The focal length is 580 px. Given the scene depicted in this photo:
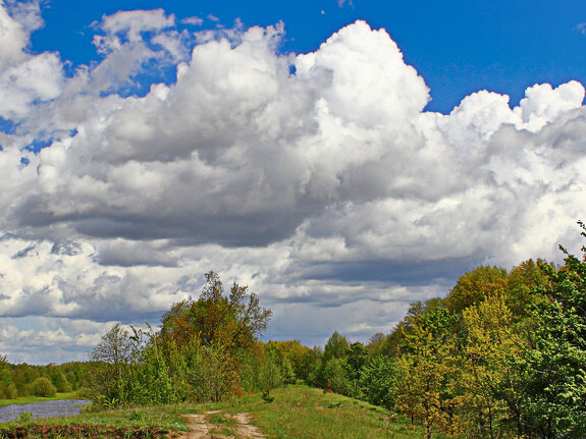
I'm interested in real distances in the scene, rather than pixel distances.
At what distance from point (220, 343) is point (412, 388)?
30642 mm

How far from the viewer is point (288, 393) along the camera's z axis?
55387 millimetres

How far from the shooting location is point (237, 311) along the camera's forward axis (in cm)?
7189

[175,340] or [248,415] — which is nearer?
[248,415]

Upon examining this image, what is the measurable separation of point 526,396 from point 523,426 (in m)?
5.93

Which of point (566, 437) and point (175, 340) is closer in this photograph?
point (566, 437)

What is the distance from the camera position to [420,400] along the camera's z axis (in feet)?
120

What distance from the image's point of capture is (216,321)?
67.4m

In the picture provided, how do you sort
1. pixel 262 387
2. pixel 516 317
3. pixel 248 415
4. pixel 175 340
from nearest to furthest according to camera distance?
pixel 248 415, pixel 516 317, pixel 175 340, pixel 262 387

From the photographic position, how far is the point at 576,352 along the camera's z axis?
2509 centimetres

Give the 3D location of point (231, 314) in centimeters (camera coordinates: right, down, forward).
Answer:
(-754, 1171, 6954)

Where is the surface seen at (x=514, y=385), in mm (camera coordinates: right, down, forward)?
(12743, 9796, 34097)

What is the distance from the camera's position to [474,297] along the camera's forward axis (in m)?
65.9

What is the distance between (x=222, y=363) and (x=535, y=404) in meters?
33.8

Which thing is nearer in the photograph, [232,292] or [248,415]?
[248,415]

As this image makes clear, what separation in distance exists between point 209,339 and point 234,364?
17.3 feet

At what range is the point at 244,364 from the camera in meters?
68.5

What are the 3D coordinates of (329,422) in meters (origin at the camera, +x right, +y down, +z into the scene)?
(1.94, 11.22, 31.43)

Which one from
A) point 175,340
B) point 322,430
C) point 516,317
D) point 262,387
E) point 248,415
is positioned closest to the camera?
point 322,430

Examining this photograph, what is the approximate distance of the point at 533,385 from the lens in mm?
31548

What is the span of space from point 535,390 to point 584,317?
6.26 m

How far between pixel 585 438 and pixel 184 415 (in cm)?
1936

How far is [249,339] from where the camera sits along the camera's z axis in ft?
234
